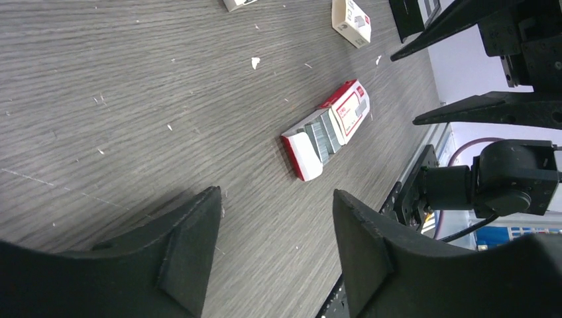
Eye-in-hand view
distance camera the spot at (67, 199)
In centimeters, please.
11.1
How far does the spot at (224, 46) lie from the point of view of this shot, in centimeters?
17.9
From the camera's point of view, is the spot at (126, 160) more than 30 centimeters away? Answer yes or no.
no
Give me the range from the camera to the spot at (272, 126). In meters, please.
0.206
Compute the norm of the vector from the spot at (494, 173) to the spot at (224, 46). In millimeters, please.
336
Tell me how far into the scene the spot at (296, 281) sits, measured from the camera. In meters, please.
0.207
